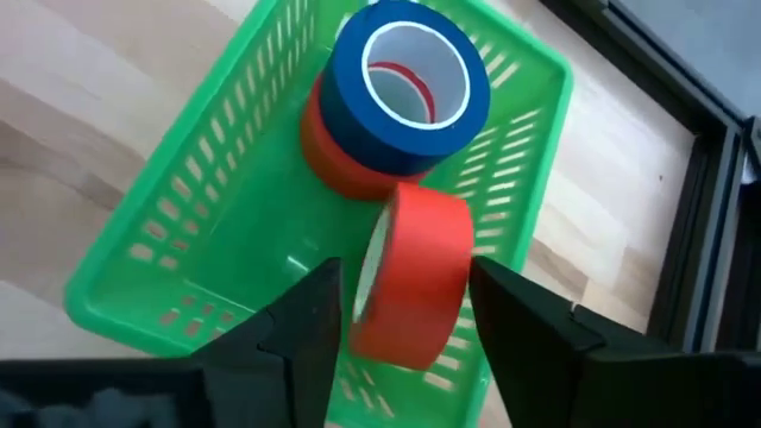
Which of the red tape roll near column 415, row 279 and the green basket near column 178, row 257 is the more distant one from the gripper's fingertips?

the green basket

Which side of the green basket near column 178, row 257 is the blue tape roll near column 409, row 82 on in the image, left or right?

right

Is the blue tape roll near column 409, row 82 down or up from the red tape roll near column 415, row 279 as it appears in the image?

up

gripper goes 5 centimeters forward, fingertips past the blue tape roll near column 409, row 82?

nope

